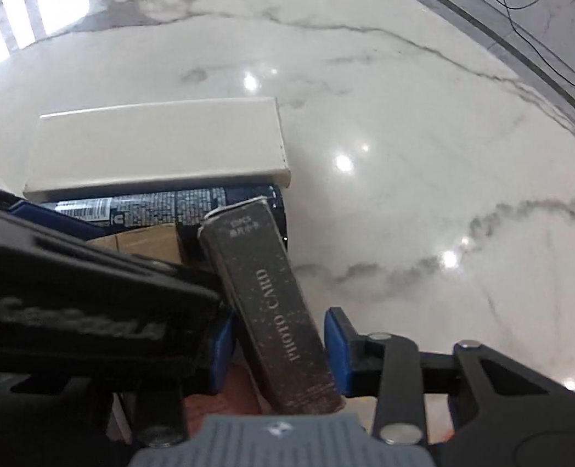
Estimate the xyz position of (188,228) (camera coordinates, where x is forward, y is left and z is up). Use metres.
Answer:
(0.195, 0.048, 0.002)

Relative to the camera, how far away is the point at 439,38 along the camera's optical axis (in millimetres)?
360

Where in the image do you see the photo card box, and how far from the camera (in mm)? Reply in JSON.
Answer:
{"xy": [272, 306], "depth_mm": 133}

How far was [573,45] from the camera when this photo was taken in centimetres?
108.8

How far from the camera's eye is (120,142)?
0.706 feet

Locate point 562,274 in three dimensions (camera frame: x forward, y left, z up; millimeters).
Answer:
(252, -201, -32)

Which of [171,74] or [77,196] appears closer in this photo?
[77,196]

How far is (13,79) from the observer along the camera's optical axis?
0.873 ft

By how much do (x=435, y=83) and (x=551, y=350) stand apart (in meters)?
0.234

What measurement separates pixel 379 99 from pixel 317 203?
11.2 cm

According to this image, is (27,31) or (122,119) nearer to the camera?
(122,119)

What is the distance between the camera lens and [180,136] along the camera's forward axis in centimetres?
22.2

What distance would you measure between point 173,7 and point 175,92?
0.118 m

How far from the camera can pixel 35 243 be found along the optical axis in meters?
0.062

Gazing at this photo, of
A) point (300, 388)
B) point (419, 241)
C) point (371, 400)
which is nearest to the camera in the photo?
point (300, 388)

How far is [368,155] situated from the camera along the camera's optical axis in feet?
0.895

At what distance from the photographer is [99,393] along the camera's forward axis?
68mm
